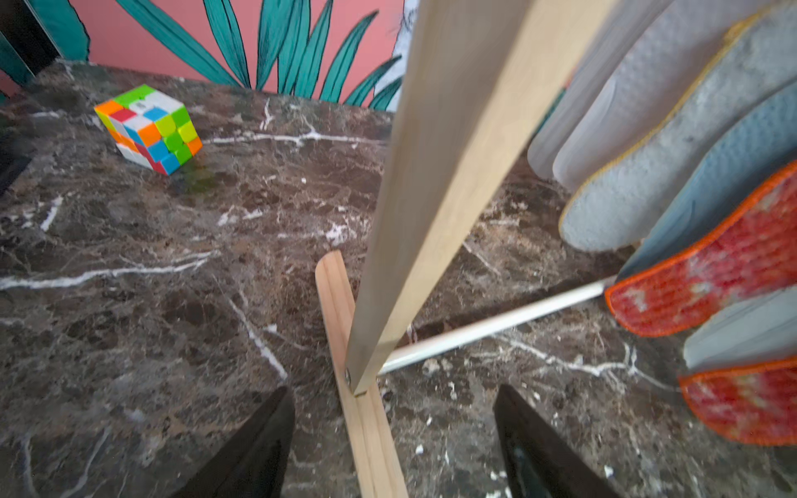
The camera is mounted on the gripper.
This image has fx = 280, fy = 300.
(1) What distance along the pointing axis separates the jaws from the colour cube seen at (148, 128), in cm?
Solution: 23.0 cm
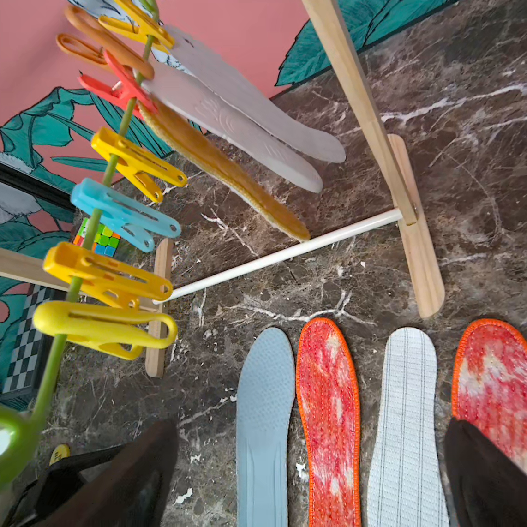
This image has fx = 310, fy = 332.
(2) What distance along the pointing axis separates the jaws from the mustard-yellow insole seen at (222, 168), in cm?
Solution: 21.4 cm
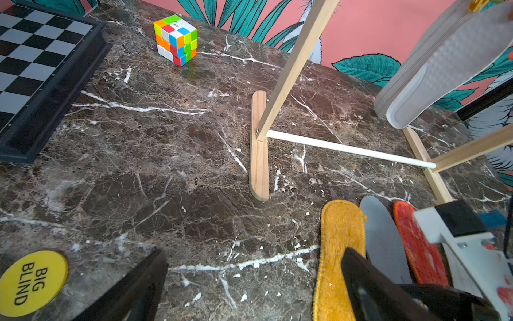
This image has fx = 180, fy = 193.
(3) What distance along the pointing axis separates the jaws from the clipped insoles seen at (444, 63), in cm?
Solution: 27.3 cm
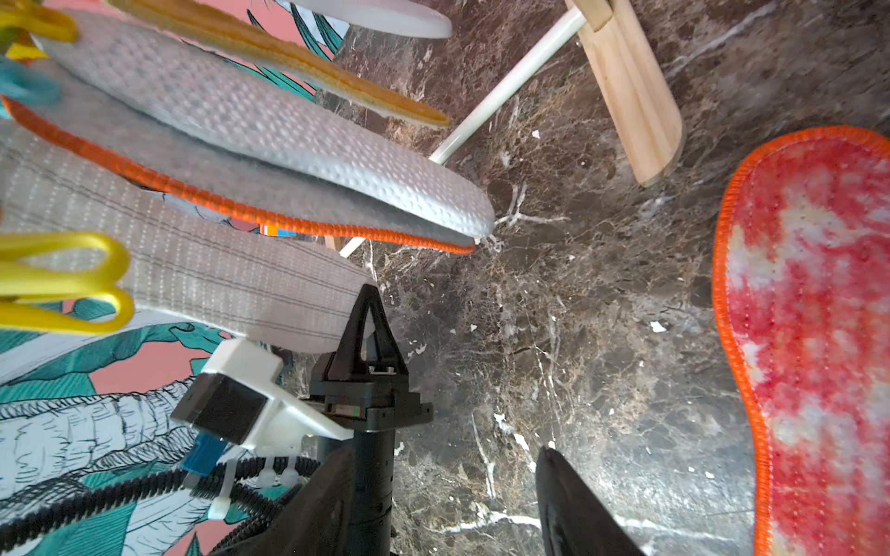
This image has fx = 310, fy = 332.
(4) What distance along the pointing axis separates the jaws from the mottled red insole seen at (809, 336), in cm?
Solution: 5.6 cm
